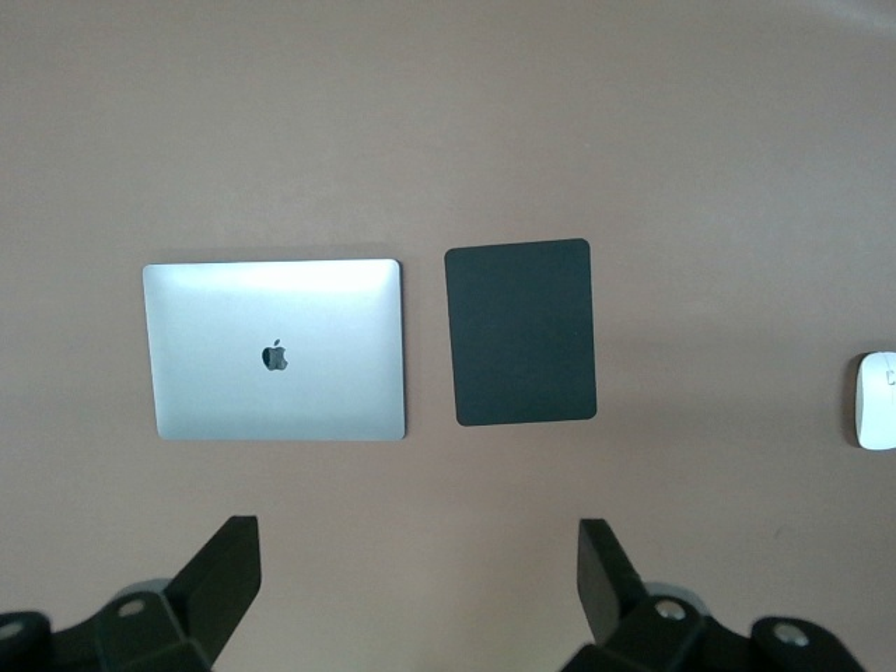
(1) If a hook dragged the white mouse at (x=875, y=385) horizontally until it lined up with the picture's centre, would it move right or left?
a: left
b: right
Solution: a
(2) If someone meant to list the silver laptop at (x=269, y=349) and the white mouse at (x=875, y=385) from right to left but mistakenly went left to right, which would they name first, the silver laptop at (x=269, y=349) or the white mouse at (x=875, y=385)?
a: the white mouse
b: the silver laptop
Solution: b
